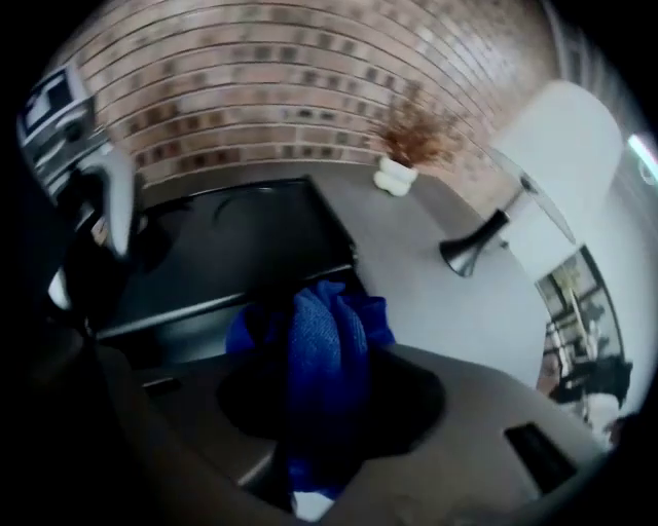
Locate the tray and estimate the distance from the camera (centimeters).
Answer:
[246,246], 11.8 centimeters

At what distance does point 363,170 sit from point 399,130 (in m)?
0.19

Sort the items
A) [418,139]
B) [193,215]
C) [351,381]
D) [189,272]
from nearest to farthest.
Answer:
[351,381] → [189,272] → [193,215] → [418,139]

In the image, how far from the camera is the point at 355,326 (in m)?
0.08

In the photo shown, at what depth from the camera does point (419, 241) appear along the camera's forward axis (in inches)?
11.26

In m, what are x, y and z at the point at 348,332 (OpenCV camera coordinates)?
(0.010, 0.039, 0.080)

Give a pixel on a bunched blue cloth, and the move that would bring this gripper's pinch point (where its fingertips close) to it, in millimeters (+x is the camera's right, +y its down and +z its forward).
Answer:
(324, 344), offset (4, -11, -35)

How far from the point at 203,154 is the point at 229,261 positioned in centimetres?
53.9

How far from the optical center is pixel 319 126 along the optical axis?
1.389 feet

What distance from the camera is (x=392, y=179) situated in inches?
13.68

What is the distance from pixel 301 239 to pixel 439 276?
249 mm

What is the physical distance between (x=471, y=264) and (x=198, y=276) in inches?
15.88

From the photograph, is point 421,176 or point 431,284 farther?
point 421,176

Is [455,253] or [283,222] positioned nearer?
[283,222]

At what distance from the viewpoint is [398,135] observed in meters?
0.27

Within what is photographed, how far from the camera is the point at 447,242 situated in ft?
0.93

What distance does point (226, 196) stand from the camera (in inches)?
5.80

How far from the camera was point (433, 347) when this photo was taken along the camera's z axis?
16.6 centimetres

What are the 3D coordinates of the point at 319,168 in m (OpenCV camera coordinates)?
(-0.030, -0.257, 0.394)
